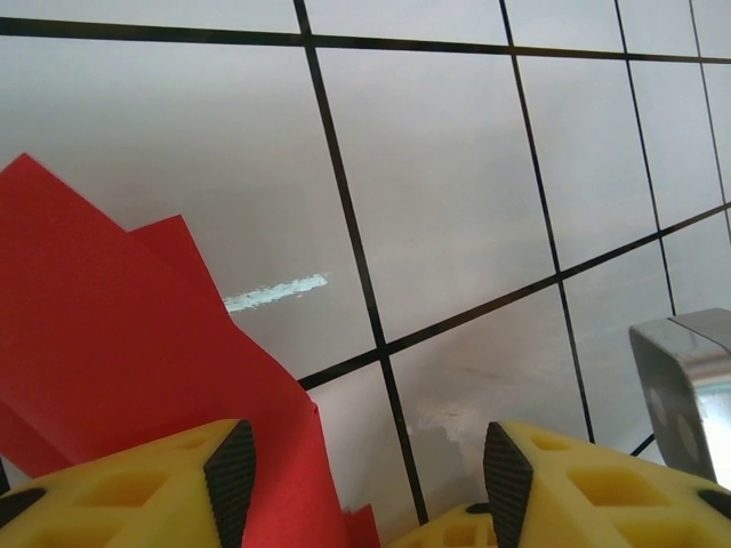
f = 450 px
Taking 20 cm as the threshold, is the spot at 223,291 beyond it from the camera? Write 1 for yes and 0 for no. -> 0
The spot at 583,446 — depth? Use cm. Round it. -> 8 cm
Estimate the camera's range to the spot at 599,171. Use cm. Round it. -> 22 cm
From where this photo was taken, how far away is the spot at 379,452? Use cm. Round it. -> 14 cm
